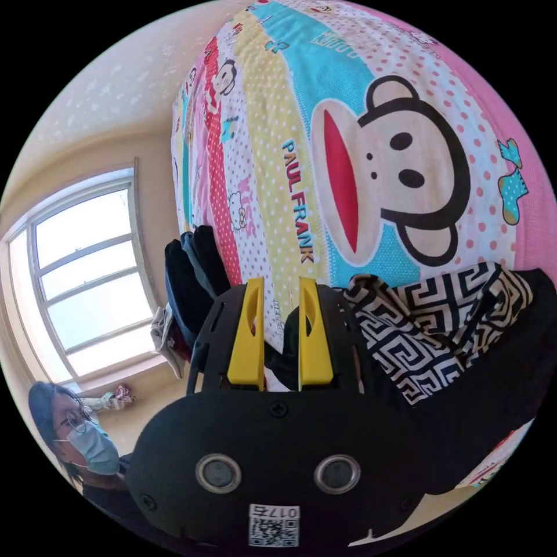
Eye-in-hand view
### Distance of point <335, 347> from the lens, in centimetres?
7.0 centimetres

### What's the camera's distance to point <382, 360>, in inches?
5.9 inches

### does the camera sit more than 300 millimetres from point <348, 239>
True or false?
False

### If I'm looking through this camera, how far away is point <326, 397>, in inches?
1.9 inches

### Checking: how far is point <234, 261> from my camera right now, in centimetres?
35.1 centimetres

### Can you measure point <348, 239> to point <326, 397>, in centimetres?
14.7 centimetres

